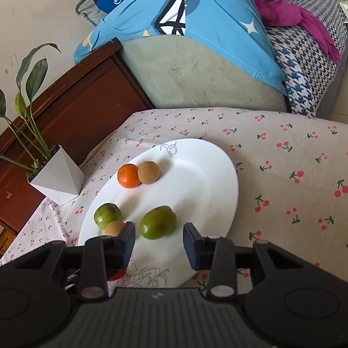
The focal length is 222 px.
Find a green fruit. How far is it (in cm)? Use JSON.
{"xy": [158, 222], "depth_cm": 19.8}
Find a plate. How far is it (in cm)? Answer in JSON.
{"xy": [207, 178], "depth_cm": 22.2}
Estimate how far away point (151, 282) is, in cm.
17.1
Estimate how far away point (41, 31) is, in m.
0.620
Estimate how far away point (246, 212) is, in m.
0.181
